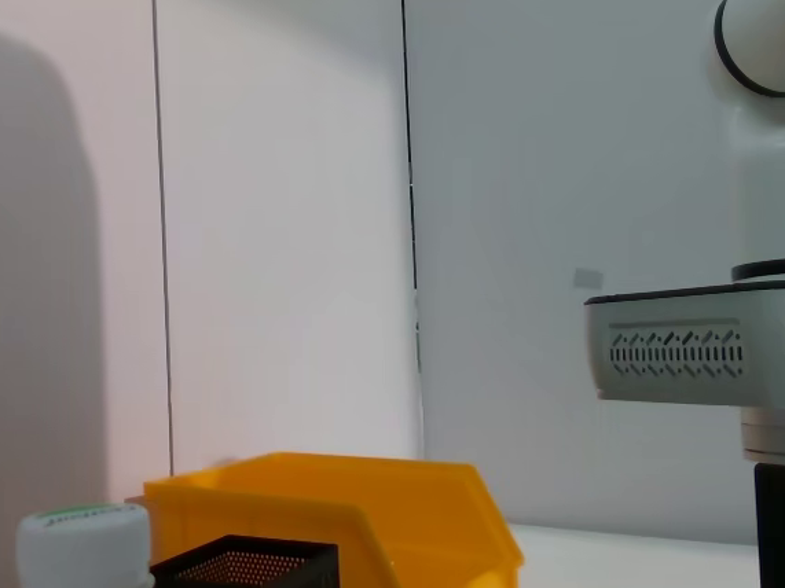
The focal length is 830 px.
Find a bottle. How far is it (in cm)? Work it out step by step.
Position in the image: (83, 555)
Opposite edges: (17, 563), (147, 563)
Size in pixels = 147 - 17 = 130 px
Real size: about 3.0 cm
Depth = focal length * real size / size in pixels = 830 * 3.0 / 130 = 19.2 cm
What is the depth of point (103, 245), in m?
0.573
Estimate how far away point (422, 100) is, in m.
0.975
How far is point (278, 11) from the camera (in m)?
0.769
